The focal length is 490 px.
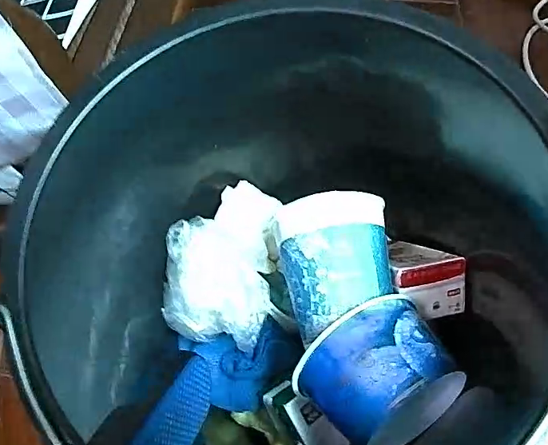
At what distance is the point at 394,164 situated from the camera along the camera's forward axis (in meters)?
0.29

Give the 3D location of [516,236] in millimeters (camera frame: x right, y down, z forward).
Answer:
(118, 7, 219)

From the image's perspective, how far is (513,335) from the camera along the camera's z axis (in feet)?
0.71

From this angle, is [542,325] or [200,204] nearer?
[542,325]

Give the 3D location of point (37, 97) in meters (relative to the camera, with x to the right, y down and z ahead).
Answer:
(-0.112, -0.055, 0.204)

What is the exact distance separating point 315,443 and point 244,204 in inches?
6.08

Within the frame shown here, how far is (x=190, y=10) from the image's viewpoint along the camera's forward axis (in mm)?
472

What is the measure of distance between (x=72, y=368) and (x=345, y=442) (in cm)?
17.3

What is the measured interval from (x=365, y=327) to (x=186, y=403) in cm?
14.5

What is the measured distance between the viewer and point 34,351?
0.17 meters

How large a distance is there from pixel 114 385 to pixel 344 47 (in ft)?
0.66

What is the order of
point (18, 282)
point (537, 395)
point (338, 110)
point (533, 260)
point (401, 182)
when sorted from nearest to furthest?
point (537, 395), point (18, 282), point (533, 260), point (338, 110), point (401, 182)

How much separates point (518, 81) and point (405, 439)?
0.18 meters

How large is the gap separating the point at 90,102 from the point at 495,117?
18.3 cm

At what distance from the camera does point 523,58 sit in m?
0.47

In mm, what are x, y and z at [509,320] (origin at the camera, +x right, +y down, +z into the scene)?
(120, 52, 231)

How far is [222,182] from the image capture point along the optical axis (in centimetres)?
32.0

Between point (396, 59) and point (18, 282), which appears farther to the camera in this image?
point (396, 59)

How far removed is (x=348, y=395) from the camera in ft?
0.73

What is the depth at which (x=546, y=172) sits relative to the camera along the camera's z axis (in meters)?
0.17

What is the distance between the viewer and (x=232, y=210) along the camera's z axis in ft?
1.02

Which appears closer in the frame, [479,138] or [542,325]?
[542,325]

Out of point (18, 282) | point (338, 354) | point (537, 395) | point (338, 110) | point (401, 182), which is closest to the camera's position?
point (537, 395)
